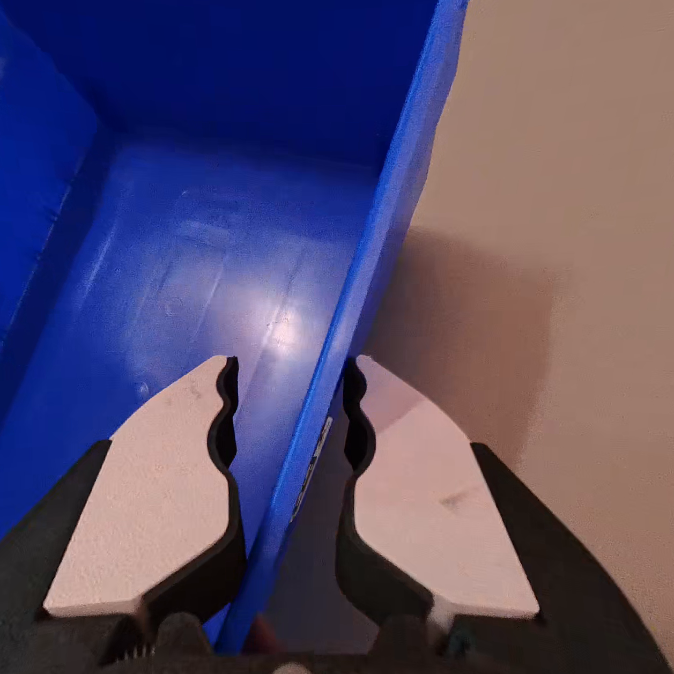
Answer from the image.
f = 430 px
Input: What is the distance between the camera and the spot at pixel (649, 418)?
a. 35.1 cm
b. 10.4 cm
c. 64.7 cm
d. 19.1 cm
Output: d
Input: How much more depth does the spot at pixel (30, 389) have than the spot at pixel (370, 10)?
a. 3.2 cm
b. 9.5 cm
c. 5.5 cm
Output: c
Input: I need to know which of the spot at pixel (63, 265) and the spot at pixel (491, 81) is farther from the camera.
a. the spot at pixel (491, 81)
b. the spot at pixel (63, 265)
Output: a
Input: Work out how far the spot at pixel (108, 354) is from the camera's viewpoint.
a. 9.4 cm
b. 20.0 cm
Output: b
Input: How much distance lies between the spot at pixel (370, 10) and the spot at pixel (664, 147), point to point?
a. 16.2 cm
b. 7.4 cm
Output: a
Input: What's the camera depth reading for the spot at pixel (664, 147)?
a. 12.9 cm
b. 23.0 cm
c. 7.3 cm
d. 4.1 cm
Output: b
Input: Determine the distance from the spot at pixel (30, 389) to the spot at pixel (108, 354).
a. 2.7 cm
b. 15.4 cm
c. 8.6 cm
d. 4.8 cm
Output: d
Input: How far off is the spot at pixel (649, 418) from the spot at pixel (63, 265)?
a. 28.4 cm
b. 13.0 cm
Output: a
